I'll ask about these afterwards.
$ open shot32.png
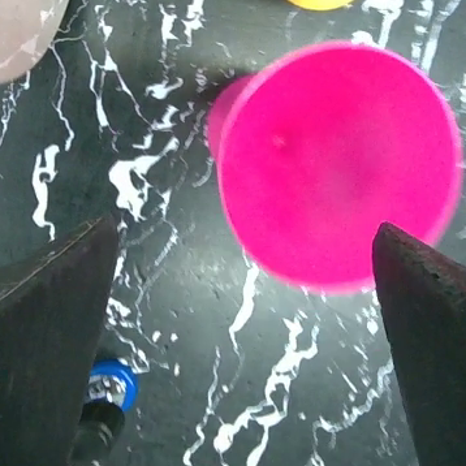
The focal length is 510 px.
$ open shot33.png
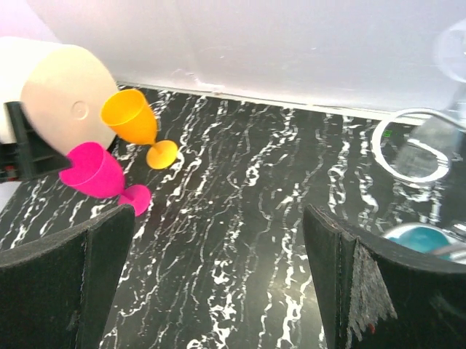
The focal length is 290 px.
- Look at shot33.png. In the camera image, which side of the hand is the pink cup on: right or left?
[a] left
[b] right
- a
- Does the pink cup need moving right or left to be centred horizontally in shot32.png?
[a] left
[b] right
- a
